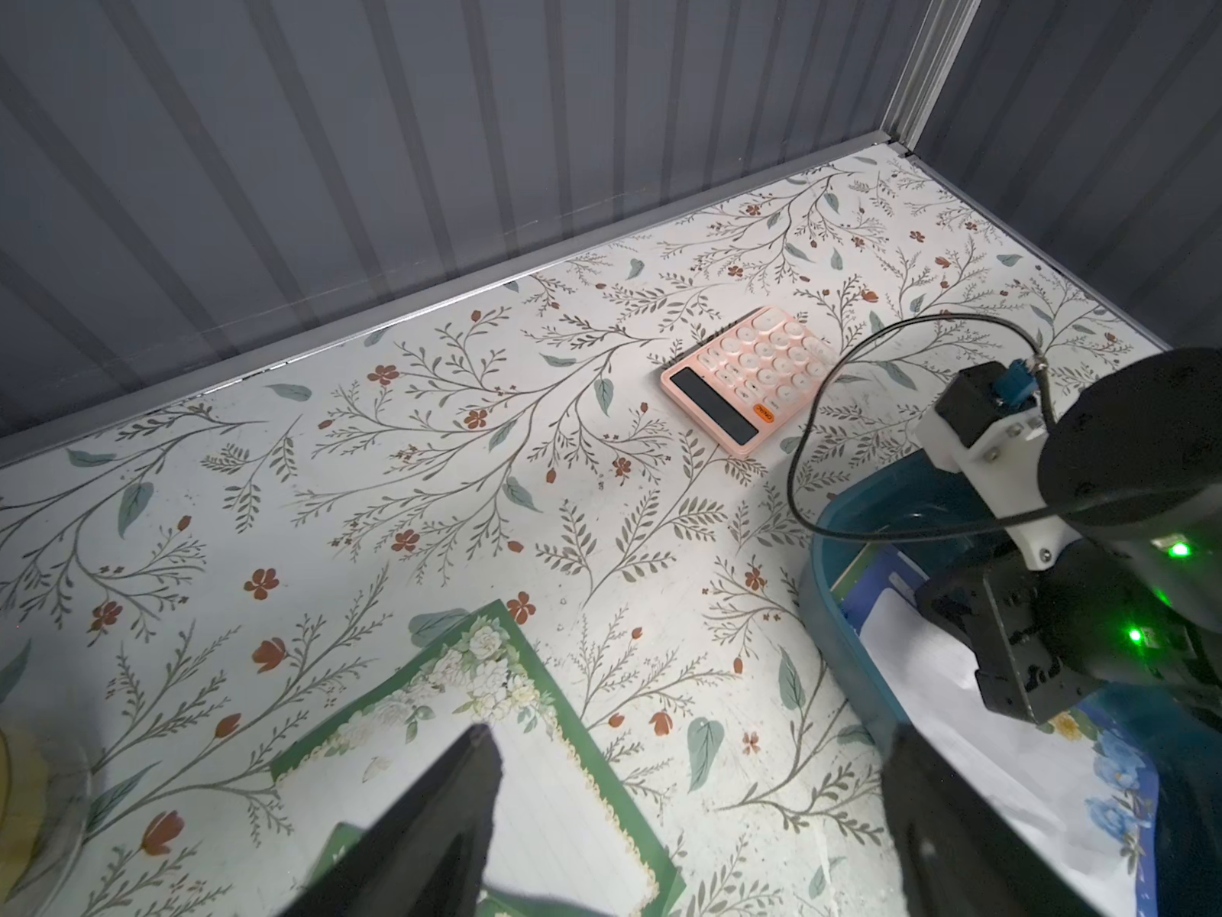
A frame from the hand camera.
1. need width of the pinkish calculator
(in centimetres) Leave out the unit.
8.8
2. How far is the pinkish calculator from where the picture was taken (centimetres)? Leave out the unit.
38.5
